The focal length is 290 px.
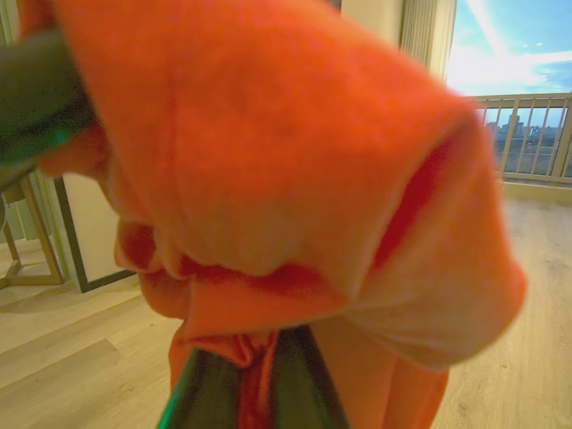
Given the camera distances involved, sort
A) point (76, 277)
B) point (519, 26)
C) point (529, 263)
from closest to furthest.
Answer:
point (76, 277)
point (529, 263)
point (519, 26)

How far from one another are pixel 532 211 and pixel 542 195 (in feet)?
2.139

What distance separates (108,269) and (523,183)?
12.808 ft

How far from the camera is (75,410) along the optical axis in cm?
71.1

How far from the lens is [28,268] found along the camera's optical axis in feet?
4.536

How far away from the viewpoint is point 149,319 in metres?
1.094

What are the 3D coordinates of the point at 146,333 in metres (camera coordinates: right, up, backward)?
(-0.496, -0.427, -1.012)

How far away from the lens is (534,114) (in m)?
3.237

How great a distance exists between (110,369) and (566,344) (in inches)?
58.71

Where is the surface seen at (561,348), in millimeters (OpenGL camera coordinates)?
(902, -442, -1041)

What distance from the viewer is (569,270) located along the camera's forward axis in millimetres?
1631

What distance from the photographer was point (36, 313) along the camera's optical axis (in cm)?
110.8

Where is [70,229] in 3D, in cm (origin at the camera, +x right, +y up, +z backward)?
(-94.0, -6.8, -119.6)

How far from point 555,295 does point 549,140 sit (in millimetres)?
2626

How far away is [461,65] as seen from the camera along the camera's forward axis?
11.207ft

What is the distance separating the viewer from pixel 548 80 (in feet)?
10.206

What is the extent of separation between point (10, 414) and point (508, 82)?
4.404m

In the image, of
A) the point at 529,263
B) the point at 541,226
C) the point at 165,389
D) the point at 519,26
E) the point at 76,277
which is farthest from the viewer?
the point at 519,26

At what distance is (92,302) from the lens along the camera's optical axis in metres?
1.195

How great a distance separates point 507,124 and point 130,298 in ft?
12.887

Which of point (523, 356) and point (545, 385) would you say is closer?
point (545, 385)

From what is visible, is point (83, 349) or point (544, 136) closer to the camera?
point (83, 349)

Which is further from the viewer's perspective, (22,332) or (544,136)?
(544,136)
